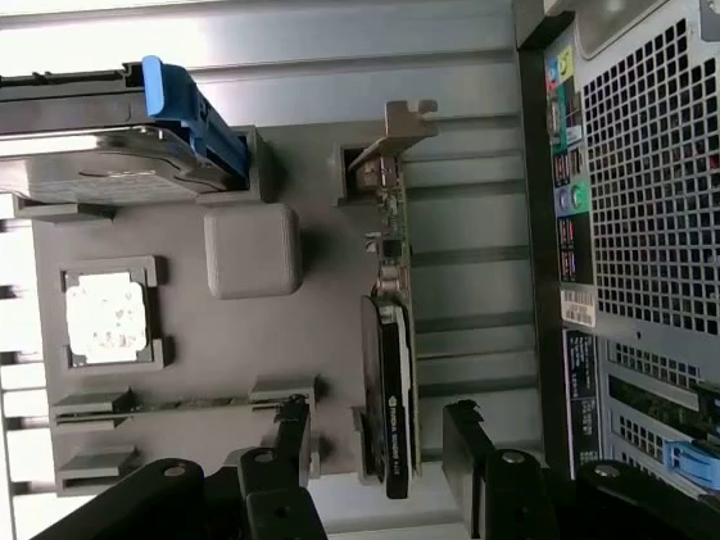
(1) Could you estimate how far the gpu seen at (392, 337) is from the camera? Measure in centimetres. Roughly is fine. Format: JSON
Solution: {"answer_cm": 22}
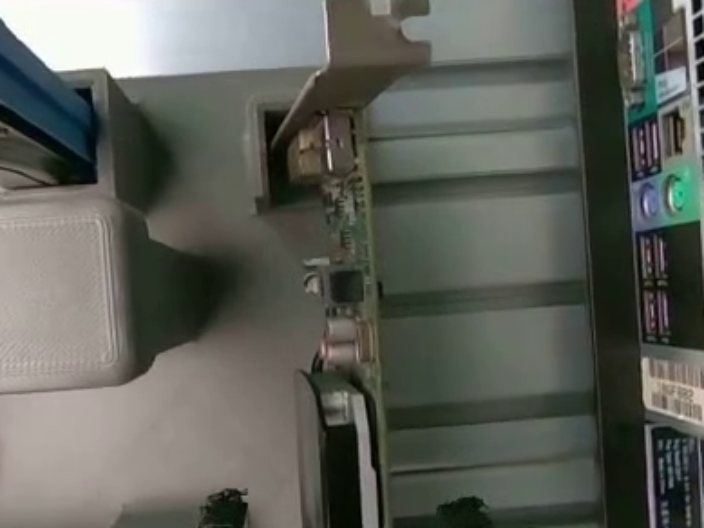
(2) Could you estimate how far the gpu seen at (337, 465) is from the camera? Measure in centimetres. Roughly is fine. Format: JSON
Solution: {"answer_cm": 17}
